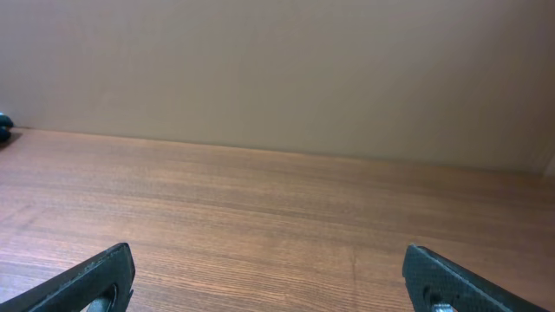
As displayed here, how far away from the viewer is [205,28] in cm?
53.4

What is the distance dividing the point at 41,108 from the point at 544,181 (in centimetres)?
111.5

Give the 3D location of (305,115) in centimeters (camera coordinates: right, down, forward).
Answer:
(6.5, -8.3, 59.3)

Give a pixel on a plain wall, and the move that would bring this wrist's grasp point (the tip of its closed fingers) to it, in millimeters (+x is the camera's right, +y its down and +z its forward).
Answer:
[277,70], offset (6, -201, 460)

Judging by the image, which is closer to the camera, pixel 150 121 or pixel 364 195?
pixel 364 195

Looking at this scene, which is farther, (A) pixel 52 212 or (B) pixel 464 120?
(B) pixel 464 120

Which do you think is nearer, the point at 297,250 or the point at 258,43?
the point at 297,250

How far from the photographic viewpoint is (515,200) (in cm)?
48.9

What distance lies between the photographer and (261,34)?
20.73 inches

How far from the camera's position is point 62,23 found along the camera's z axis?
56.5 centimetres

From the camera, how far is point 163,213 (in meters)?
0.415

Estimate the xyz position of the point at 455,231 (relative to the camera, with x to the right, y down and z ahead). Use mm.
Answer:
(262, 111, 404)

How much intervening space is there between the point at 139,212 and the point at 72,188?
5.87 inches

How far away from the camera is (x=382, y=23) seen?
0.493 metres

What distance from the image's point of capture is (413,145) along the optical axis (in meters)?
0.594

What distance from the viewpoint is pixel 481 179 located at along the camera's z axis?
0.554 metres

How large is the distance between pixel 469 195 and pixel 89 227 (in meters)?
0.612

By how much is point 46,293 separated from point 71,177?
53.7 cm
